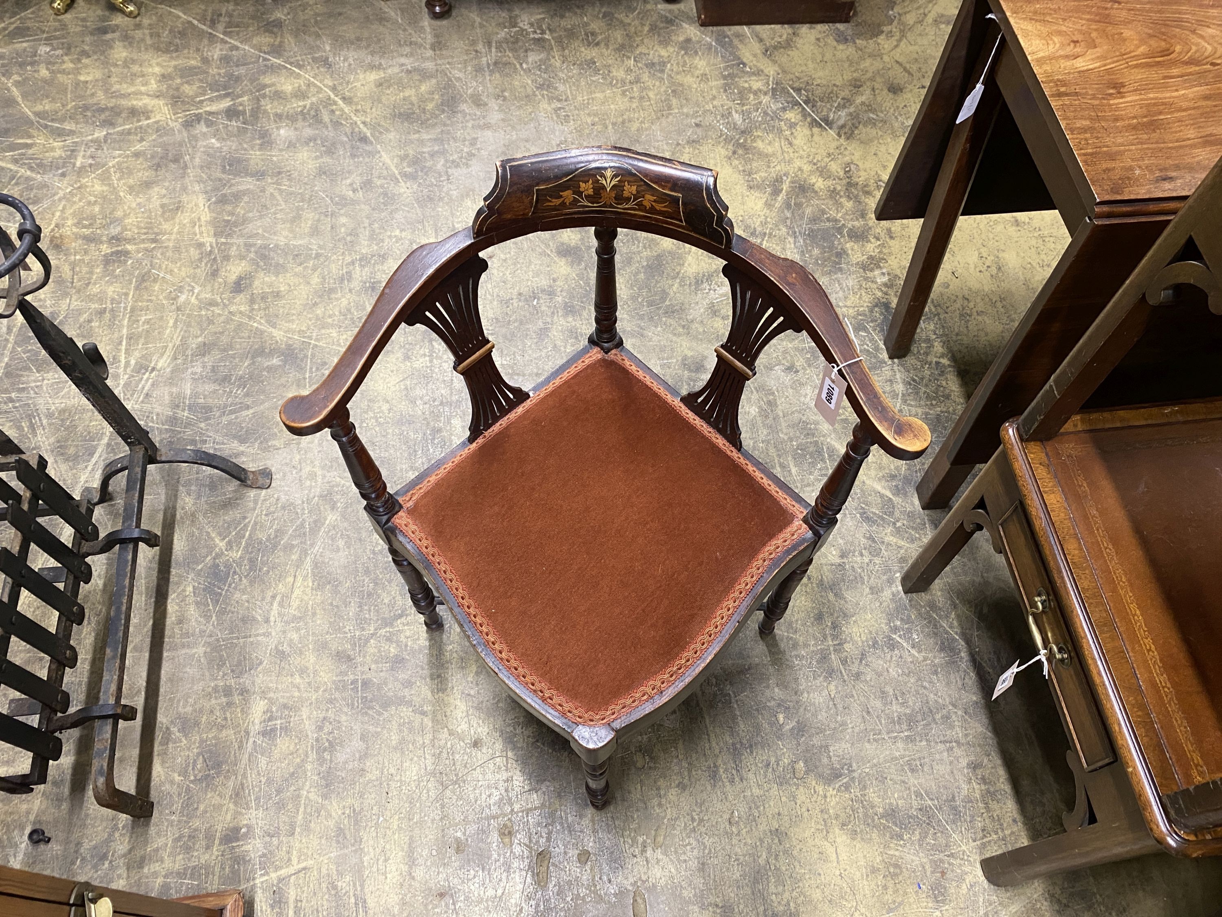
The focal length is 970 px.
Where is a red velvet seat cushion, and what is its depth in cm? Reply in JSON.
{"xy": [601, 536], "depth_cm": 117.6}
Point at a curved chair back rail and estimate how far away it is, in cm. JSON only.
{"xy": [603, 206], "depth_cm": 107.5}
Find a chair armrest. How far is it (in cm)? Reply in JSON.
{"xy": [834, 349], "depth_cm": 101.5}
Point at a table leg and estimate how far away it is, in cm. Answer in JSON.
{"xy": [945, 207], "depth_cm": 153.5}
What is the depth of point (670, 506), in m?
1.196
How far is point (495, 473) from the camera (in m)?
1.215
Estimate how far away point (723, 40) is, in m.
2.193
